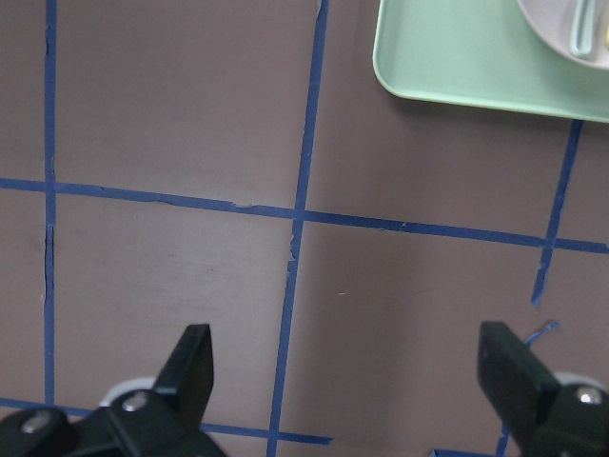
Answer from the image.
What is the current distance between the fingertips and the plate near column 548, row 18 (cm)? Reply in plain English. Approximately 36.4 centimeters.
